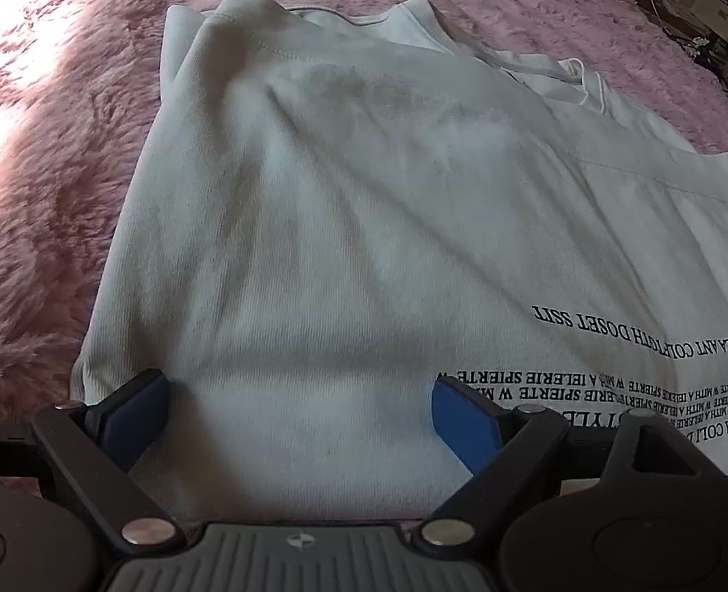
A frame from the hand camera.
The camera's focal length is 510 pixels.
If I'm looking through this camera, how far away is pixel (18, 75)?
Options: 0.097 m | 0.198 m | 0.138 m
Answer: 0.198 m
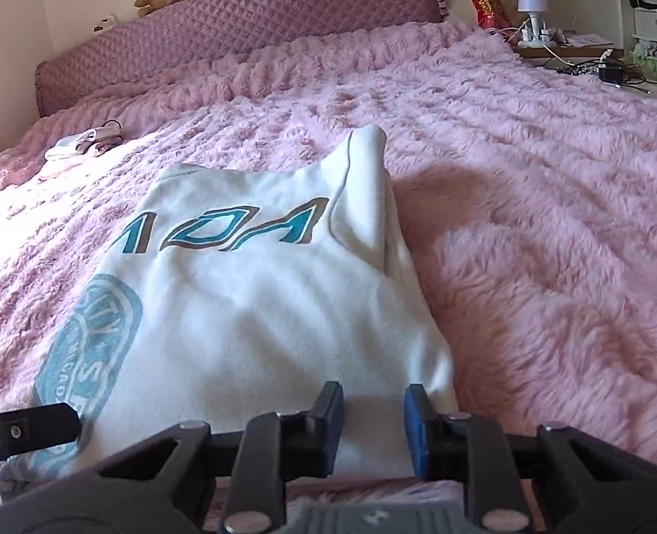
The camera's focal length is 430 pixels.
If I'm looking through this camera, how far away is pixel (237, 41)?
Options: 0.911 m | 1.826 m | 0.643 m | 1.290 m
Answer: 1.826 m
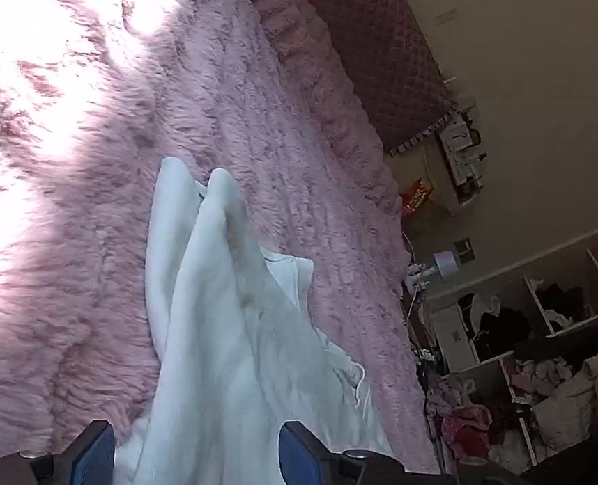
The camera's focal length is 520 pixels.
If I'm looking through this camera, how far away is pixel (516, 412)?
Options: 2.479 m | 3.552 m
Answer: 2.479 m
